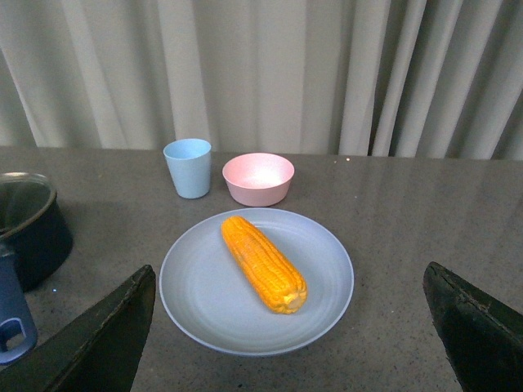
Operator question: how far should I jog the arm left/right and up/down to center on the plate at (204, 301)?
1. 7.4 centimetres right and 21.9 centimetres down 2. 7.4 centimetres left and 21.9 centimetres up 3. 7.4 centimetres left and 21.9 centimetres down 4. 7.4 centimetres right and 21.9 centimetres up
Answer: 3
Under 50 centimetres from my fingertips to the corn?
1. Yes 2. No
Answer: 1
